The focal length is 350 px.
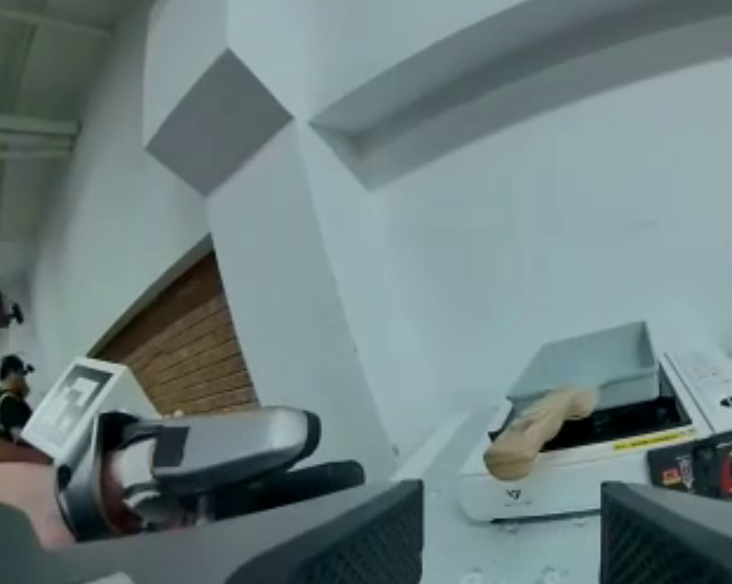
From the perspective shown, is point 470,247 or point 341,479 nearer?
point 341,479

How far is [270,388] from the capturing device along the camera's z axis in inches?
36.26

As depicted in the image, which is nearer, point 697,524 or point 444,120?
point 697,524

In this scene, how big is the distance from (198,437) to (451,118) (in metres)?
0.768

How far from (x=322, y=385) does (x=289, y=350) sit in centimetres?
11.6

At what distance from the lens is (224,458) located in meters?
0.145

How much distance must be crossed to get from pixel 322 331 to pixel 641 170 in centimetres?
71.8

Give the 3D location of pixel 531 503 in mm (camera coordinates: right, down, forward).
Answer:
(148, 209, 283)

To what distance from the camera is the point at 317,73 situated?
2.451 ft

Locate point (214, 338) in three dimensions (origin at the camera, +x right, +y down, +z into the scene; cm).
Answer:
(-59.1, 17.2, 142.6)

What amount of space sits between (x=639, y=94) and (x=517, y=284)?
459 mm

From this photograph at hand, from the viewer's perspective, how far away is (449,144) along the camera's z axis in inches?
29.14

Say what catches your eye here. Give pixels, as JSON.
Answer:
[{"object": "pan", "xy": [594, 367]}]

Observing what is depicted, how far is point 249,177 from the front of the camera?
86.7 cm

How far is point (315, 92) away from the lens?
0.755m

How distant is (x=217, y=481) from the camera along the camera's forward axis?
146 millimetres

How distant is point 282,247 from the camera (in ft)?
2.679
